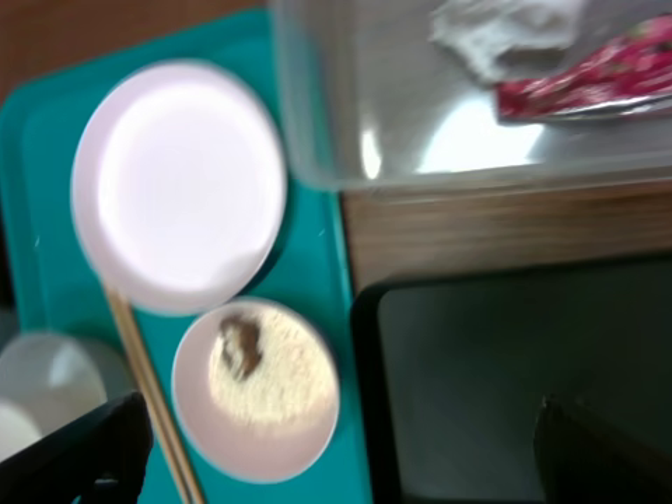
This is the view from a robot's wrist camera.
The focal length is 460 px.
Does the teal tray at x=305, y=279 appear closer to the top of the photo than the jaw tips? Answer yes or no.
Yes.

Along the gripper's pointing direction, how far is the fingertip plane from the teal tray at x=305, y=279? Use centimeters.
Roughly 22.3 cm.

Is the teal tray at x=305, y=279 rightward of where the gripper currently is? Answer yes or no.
No

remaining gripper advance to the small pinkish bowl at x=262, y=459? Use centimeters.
Roughly 16.0 cm ahead of the tips.

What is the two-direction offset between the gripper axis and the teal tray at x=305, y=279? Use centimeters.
Move the gripper 2.7 cm left and 8.7 cm down.

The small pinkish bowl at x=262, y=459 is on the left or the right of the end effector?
For the small pinkish bowl at x=262, y=459, it's left.

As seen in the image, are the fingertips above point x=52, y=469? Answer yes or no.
Yes.

